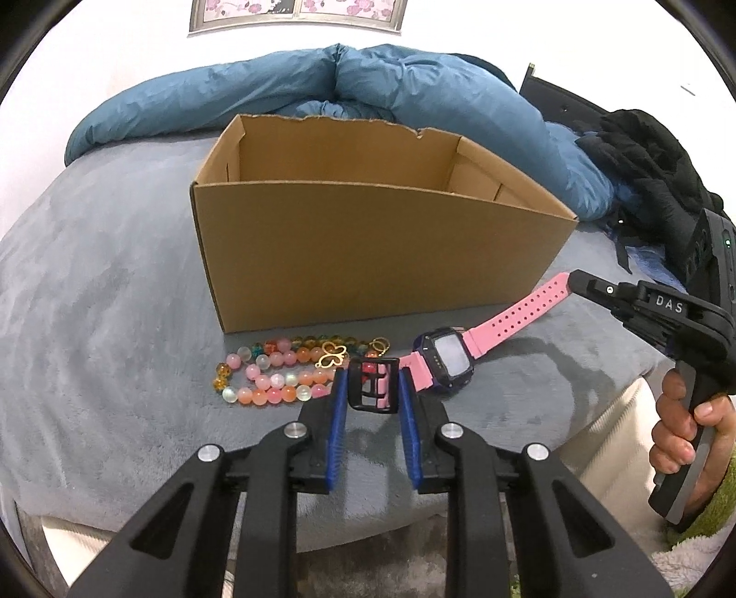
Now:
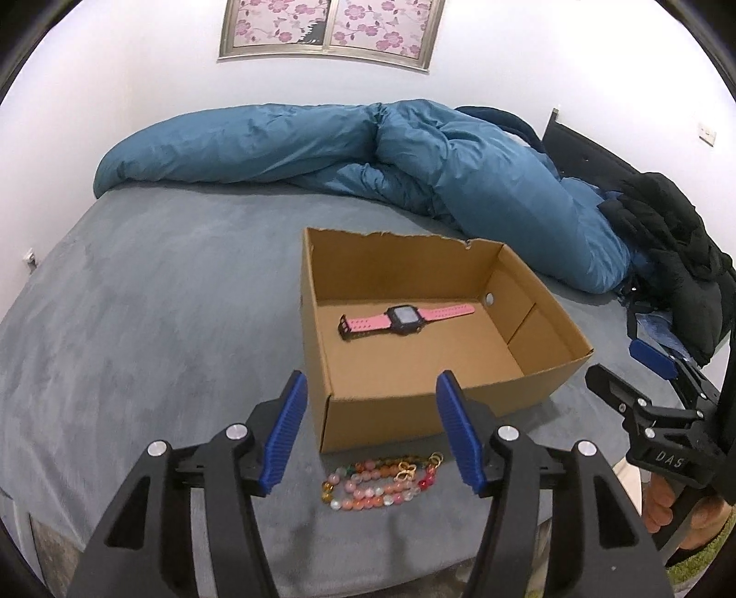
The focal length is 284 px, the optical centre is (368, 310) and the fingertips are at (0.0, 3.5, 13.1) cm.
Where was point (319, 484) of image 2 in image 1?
[213, 368]
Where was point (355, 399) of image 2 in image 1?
[235, 183]
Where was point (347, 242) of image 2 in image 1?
[282, 127]
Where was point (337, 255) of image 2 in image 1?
[270, 141]
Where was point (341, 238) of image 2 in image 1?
[274, 124]
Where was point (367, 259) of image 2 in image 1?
[304, 146]
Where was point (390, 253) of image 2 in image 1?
[330, 139]
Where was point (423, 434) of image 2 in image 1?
[365, 313]
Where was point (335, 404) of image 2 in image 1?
[202, 192]
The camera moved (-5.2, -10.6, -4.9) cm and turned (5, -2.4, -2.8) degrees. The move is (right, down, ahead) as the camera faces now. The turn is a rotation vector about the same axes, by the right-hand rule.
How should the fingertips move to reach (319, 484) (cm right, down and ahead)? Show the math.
Same point in image 1: (213, 368)
Lens distortion: too large to triangulate
Estimated depth ≈ 21.3 cm
Right of the camera ≈ -4.4 cm
Down from the camera ≈ 15.4 cm
From the fingertips = (right, down, depth) - fingertips = (-4.4, 15.4, 21.3) - (0.0, 3.5, 13.1) = (-4.4, 11.9, 8.2) cm
Between the fingers? no
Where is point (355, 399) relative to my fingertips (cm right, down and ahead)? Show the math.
Same point in image 1: (235, 183)
Lens distortion: too large to triangulate
Estimated depth ≈ 16.6 cm
Right of the camera ≈ -0.8 cm
Down from the camera ≈ 5.4 cm
From the fingertips = (right, down, depth) - fingertips = (-0.8, 5.4, 16.6) - (0.0, 3.5, 13.1) = (-0.8, 1.9, 3.5) cm
Between the fingers? no
